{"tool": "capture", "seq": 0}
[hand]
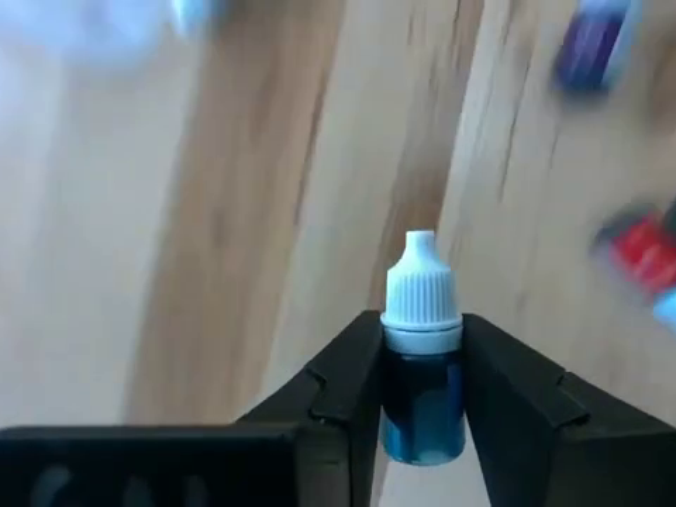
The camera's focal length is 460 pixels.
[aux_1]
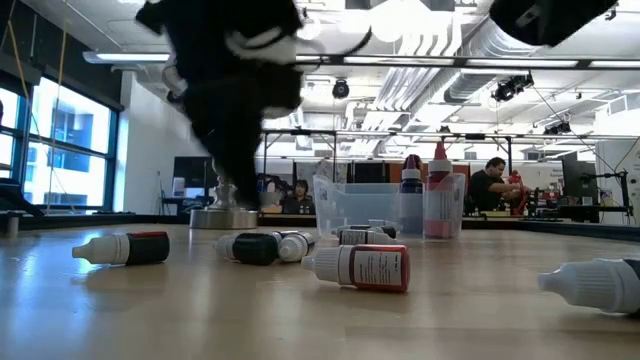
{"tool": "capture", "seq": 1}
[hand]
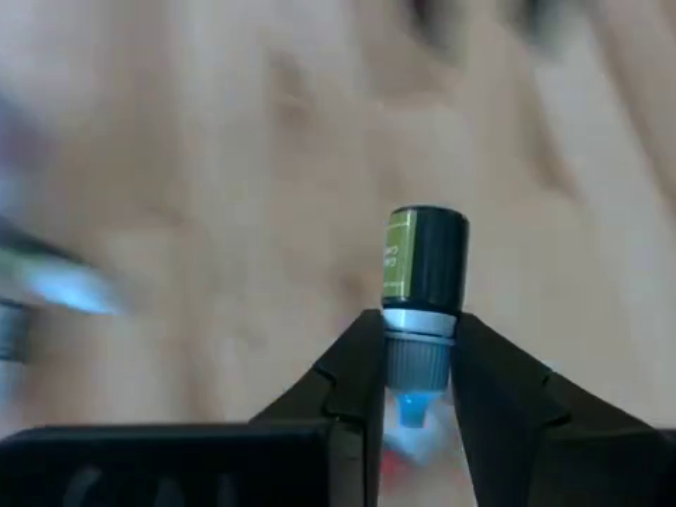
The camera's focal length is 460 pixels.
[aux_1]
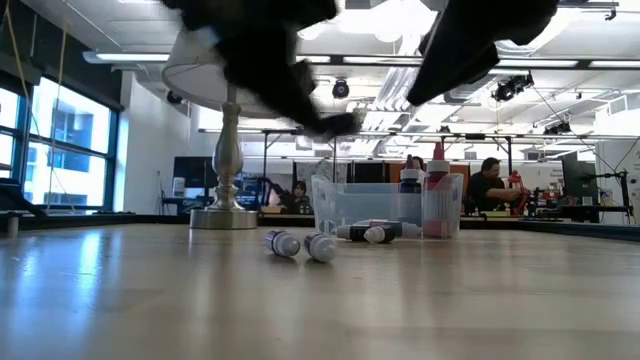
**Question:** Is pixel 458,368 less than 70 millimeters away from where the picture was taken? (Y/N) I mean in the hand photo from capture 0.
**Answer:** N.

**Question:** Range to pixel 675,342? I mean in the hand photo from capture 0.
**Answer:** Approximately 141 millimeters.

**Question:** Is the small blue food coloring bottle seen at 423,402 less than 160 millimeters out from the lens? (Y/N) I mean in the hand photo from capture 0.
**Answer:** Y.

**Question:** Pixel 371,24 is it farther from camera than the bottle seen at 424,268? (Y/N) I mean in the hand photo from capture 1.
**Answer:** Y.

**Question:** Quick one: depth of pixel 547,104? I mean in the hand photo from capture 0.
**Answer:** Approximately 152 millimeters.

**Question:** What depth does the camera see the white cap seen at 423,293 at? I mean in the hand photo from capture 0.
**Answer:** Approximately 92 millimeters.

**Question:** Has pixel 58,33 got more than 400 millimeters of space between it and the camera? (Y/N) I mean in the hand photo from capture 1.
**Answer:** N.

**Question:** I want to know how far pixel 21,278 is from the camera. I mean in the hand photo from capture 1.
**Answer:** Approximately 230 millimeters.

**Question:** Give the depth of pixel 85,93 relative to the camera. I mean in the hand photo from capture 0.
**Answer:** Approximately 177 millimeters.

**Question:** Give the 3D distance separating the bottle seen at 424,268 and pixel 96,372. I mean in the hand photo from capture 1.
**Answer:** Approximately 178 millimeters.

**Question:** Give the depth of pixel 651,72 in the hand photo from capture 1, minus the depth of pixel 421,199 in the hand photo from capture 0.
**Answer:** 87 millimeters.

